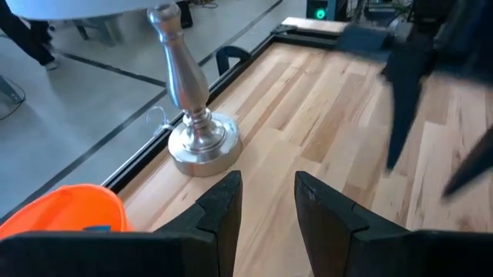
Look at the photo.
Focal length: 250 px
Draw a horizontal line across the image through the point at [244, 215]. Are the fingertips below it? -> no
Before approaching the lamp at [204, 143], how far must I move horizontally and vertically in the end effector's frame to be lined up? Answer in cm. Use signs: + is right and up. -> (-8.3, -9.1)
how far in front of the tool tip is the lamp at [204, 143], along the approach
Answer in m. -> 0.291
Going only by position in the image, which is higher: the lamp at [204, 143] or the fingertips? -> the lamp at [204, 143]
